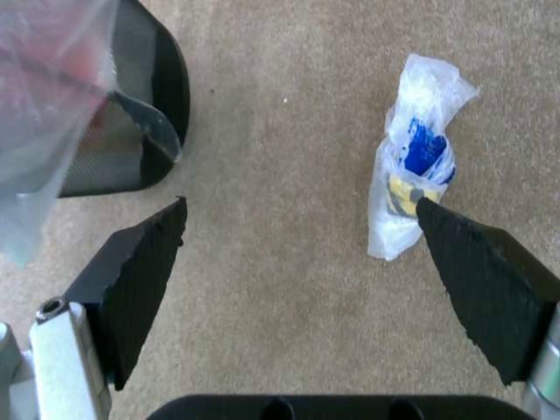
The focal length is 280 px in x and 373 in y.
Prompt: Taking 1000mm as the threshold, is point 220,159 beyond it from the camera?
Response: No.

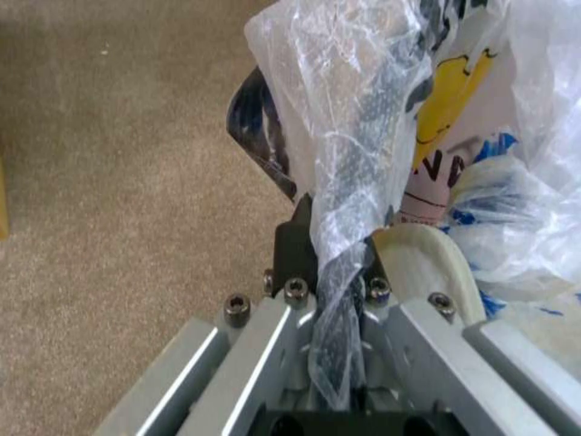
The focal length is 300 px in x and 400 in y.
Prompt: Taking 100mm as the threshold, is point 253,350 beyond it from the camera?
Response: No.

